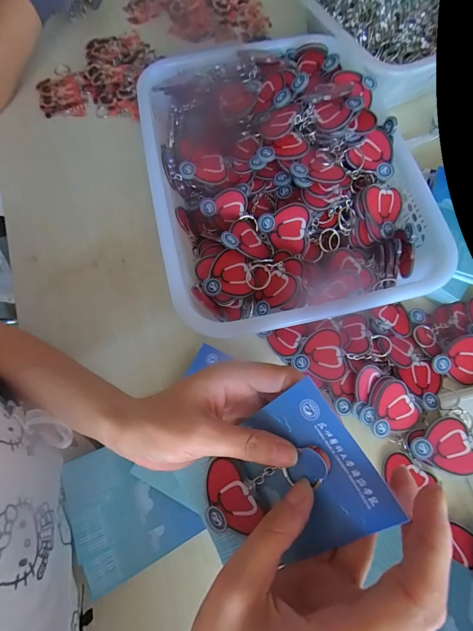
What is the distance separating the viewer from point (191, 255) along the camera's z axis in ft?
1.085

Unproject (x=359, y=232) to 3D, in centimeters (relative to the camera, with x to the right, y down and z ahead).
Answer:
(13.0, -8.8, 31.7)

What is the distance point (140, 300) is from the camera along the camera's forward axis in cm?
35.0

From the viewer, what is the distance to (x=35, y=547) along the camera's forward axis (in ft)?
0.627

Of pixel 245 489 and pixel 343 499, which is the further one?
pixel 245 489

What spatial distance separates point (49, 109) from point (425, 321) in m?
0.592

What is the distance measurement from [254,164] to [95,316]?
242 millimetres

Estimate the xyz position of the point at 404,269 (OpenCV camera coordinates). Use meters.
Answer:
(0.170, -0.046, 0.303)

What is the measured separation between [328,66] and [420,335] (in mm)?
316

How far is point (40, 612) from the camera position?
7.02 inches

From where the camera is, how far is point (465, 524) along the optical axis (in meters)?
0.268

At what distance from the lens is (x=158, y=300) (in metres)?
0.347

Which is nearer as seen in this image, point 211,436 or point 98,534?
point 211,436

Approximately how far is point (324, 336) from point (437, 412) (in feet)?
0.430

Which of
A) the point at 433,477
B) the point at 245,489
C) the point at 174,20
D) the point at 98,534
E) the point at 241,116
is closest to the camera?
the point at 245,489

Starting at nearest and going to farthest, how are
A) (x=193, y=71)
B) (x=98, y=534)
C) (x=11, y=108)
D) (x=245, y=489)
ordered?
1. (x=245, y=489)
2. (x=98, y=534)
3. (x=193, y=71)
4. (x=11, y=108)

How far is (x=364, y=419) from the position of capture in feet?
0.951

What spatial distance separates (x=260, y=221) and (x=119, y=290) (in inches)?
7.20

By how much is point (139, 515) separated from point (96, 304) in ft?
0.725

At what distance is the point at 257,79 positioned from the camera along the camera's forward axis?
1.101ft

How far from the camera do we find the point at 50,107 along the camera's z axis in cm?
44.9

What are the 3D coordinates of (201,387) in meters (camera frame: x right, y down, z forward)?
(-0.022, 0.044, 0.186)

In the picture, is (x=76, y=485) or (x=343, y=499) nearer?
(x=343, y=499)
